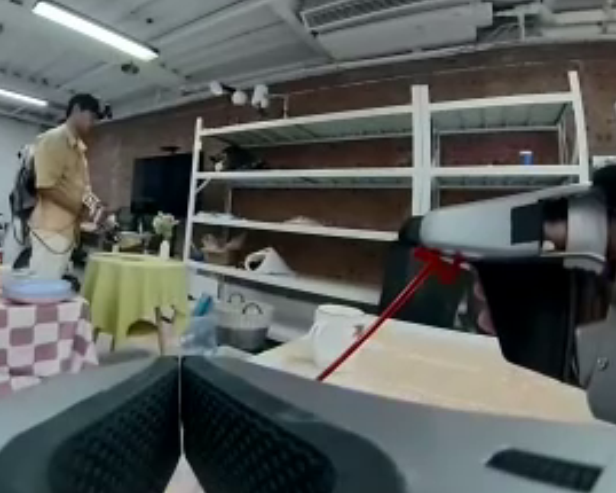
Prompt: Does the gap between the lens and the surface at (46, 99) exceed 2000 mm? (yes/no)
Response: Yes

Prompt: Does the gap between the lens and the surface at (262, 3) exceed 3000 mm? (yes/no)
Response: No

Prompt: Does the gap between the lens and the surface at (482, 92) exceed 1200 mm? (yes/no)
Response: Yes

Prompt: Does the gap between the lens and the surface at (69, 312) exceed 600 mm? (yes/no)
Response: Yes

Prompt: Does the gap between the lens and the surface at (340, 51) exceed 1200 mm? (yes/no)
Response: Yes

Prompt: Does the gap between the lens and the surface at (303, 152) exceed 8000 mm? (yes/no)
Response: No

